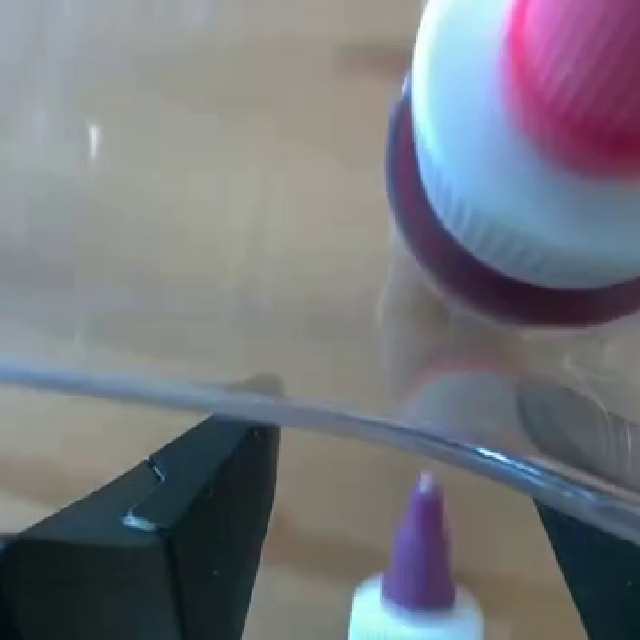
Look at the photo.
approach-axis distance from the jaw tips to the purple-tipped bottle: 7 millimetres.
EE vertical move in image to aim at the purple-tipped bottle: Down.
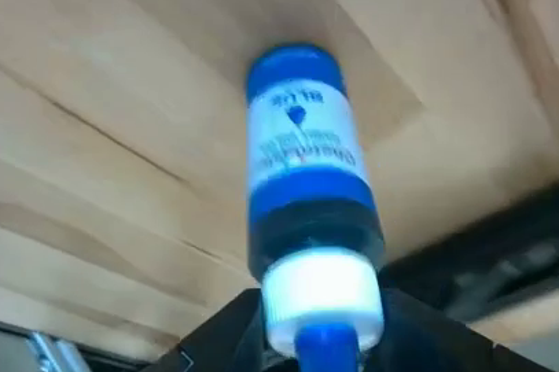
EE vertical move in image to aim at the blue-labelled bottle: Up.
